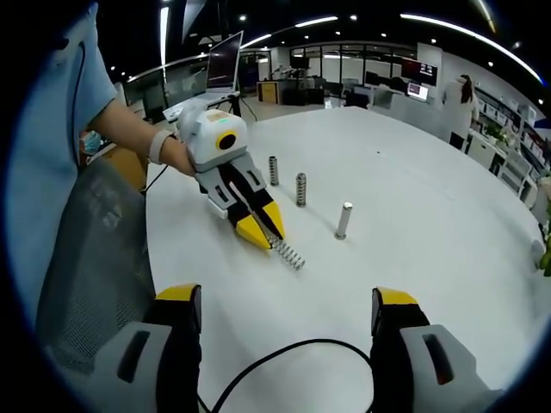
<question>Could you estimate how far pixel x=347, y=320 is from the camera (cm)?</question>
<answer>about 16.3 cm</answer>
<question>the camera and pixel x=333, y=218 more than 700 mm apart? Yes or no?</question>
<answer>no</answer>
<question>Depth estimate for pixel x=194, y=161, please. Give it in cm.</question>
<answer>about 20.1 cm</answer>
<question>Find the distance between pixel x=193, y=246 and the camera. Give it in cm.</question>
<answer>about 24.8 cm</answer>
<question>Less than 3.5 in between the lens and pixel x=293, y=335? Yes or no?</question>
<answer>no</answer>
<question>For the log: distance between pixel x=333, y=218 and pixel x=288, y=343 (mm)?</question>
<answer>about 192 mm</answer>
